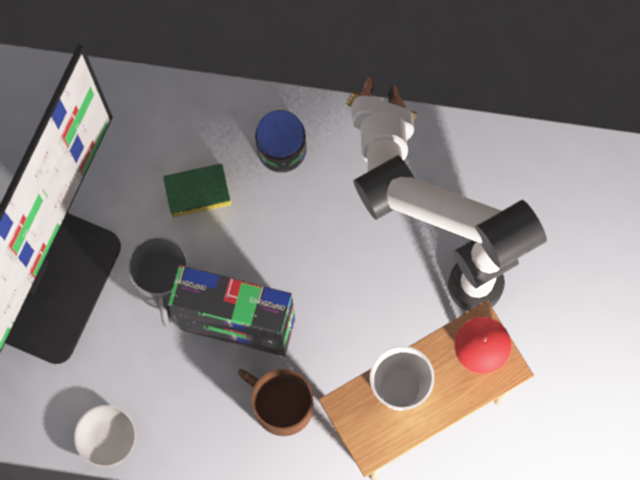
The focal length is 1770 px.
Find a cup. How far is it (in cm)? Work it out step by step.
Pixel: (402, 377)
Endpoints: (370, 378), (433, 378)
Size in pixels = 433 - 370 = 63 px
True size ≈ 8.3 cm
Distance from the camera = focal length · true size / size in pixels = 1770 · 8.3 / 63 = 233.2 cm
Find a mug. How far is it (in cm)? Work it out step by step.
Pixel: (156, 271)
Endpoints: (145, 302), (168, 238)
Size in pixels = √((168 - 145)² + (302 - 238)²) = 68 px
True size ≈ 10.2 cm
Distance from the camera = focal length · true size / size in pixels = 1770 · 10.2 / 68 = 265.5 cm
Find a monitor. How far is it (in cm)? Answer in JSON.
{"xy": [42, 231], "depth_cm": 252.5}
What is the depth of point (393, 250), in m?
2.69
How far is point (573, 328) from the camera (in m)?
2.66
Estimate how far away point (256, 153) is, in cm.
272.4
